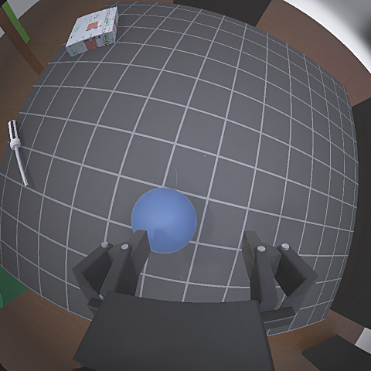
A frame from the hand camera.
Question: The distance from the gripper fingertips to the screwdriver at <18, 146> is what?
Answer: 310 millimetres

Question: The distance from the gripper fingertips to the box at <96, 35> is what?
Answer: 350 millimetres

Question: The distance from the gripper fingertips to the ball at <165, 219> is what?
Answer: 34 millimetres

